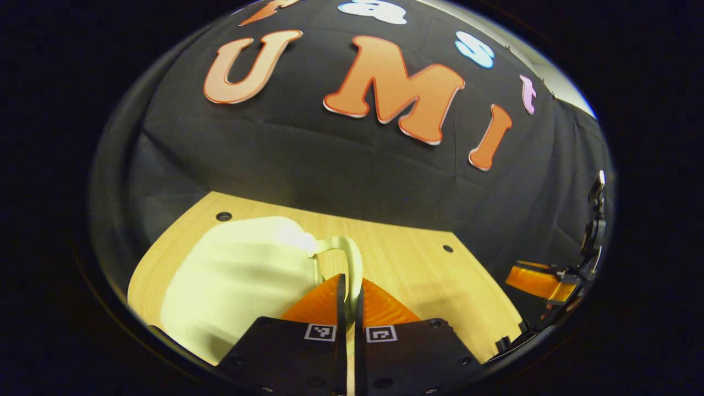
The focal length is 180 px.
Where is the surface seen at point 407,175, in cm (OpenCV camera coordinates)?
(18.6, -9.2, 55.6)

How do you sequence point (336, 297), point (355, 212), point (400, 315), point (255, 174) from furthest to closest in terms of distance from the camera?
point (355, 212)
point (255, 174)
point (336, 297)
point (400, 315)

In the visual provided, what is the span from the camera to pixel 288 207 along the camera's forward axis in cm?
60.2

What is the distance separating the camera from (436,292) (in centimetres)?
38.0

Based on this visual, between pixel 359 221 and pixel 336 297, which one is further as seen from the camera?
pixel 359 221

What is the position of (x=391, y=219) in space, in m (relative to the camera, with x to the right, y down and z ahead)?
(0.160, 0.086, 0.675)

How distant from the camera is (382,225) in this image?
26.74 inches

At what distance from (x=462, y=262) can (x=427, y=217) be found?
267 millimetres

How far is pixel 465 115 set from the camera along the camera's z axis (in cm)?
41.3

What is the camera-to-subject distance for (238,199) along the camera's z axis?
58.3cm

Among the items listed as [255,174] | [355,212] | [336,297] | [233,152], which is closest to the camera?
[336,297]

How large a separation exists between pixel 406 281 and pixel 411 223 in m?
0.343

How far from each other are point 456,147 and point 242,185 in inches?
29.51

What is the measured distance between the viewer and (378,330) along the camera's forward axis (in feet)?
0.203

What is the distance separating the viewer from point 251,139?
427 millimetres

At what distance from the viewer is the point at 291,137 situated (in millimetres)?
442

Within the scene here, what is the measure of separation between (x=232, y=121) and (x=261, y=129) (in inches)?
4.12

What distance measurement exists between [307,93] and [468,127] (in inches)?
20.30

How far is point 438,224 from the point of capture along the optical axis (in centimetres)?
73.3

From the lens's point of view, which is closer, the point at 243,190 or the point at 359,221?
the point at 243,190

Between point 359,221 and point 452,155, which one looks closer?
point 452,155

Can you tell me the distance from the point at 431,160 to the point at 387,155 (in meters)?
0.159

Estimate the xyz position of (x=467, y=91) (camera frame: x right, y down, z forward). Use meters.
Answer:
(0.380, -0.405, 0.363)
